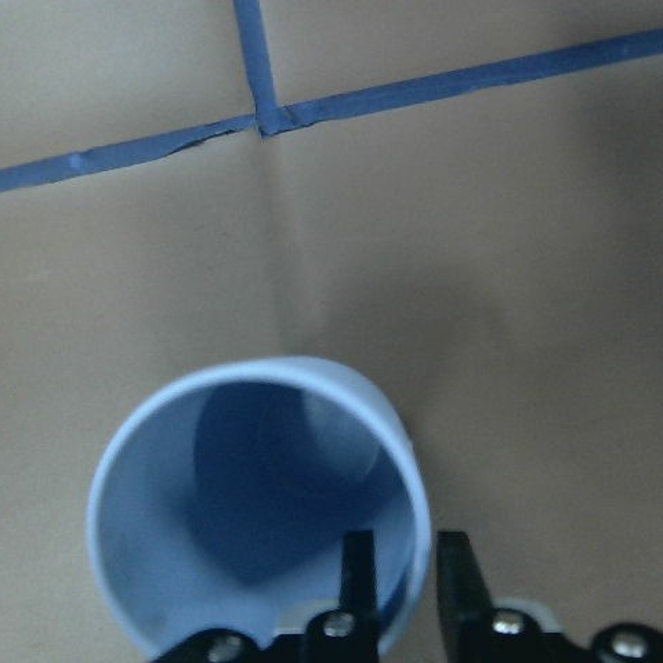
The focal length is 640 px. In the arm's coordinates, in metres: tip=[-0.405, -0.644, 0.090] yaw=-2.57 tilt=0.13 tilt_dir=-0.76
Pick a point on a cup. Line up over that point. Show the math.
Cup: at (231, 486)
Where the gripper would land: (412, 563)
Offset right in the image ≈ -0.055 m
Offset up in the image ≈ 0.011 m
Image right, in the arm's axes = (cos(yaw), sin(yaw)) = (cos(-2.57), sin(-2.57)) = (-0.841, -0.541)
Image up, in the arm's axes = (-sin(yaw), cos(yaw)) = (0.541, -0.841)
Move = offset right * image right + offset up * image up = -0.055 * (-0.841, -0.541) + 0.011 * (0.541, -0.841) = (0.052, 0.021) m
Target = tip + move = (-0.405, -0.644) + (0.052, 0.021) = (-0.353, -0.623) m
Distance to move = sqrt(0.052^2 + 0.021^2) = 0.056 m
Lined up already (within 0.02 m)? 0.056 >= 0.02, so no
